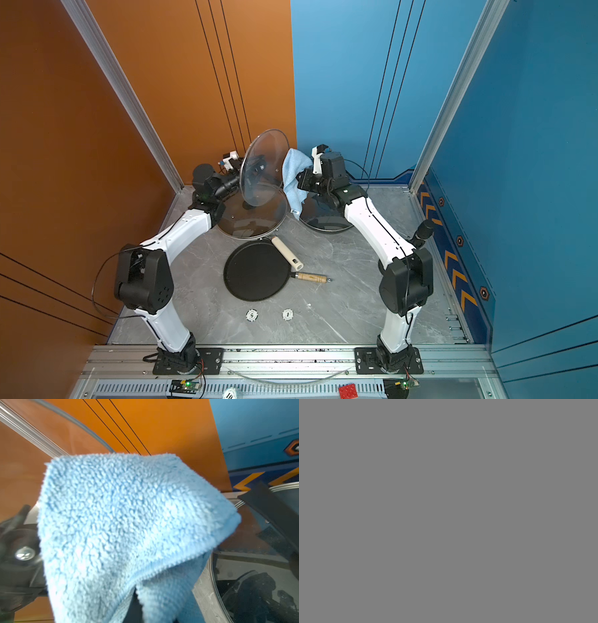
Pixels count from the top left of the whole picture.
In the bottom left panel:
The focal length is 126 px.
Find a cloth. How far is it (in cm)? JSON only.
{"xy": [130, 515], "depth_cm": 5.8}
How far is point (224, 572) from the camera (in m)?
0.275
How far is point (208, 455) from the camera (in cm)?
34.9
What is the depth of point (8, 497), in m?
0.477
